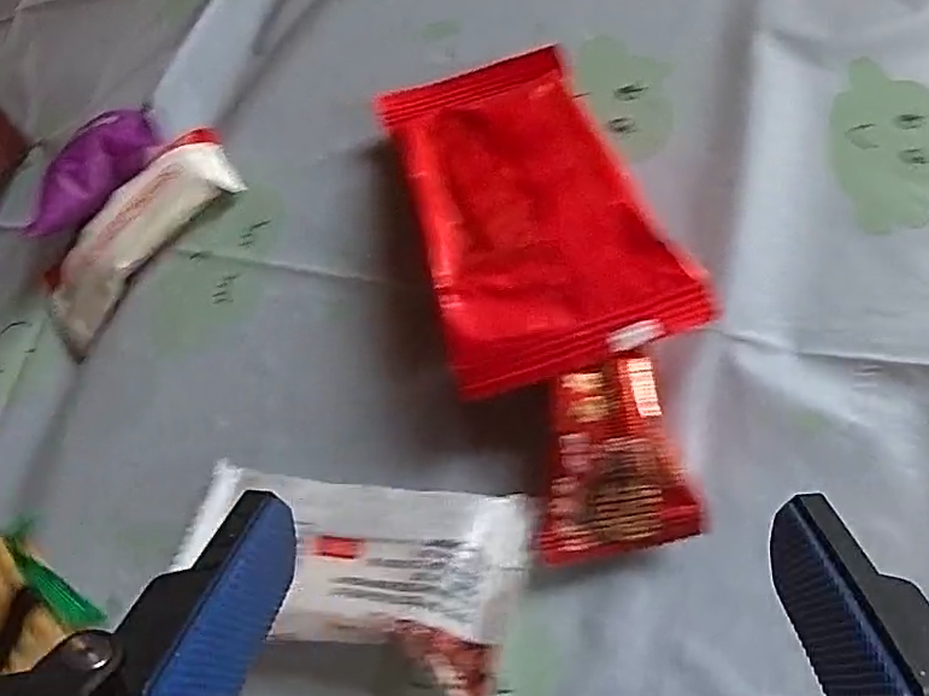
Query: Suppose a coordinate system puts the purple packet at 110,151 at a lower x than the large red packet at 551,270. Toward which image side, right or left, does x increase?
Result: Right
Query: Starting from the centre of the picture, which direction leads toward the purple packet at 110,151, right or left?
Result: Left
